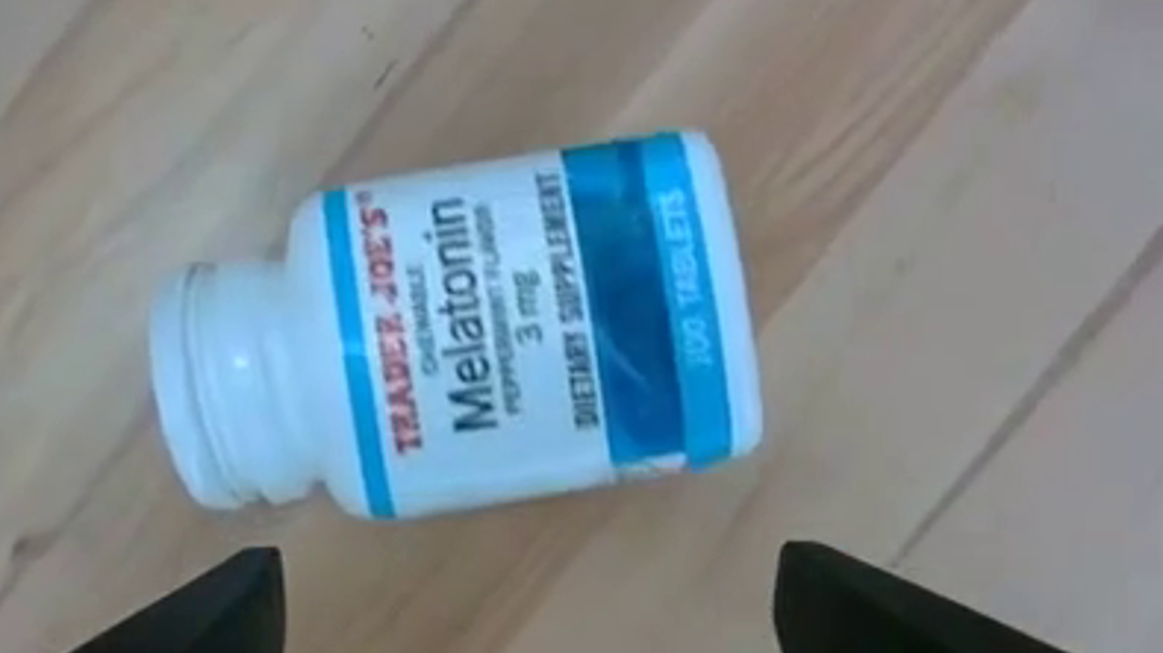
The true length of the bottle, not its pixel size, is 0.083 meters.
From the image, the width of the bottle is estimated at 0.047 meters.
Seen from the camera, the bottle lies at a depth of 0.131 meters.
